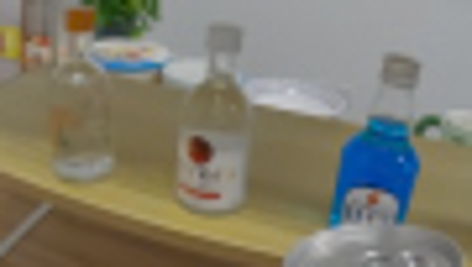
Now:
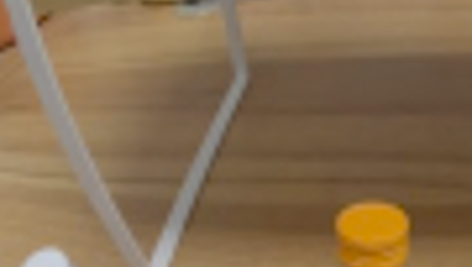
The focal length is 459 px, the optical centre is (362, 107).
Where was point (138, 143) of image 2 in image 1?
out of view
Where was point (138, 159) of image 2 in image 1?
out of view
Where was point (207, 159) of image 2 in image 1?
[15, 236]
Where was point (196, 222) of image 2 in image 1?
out of view
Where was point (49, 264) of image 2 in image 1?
out of view
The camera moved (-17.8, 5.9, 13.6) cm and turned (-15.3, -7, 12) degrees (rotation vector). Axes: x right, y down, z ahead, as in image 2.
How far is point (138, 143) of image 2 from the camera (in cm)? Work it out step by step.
Same point in image 1: out of view, so can't triangulate
Depth by eye ~ 30.0 cm
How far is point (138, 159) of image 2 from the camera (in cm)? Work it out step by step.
Same point in image 1: out of view, so can't triangulate
Depth by eye ~ 28.5 cm
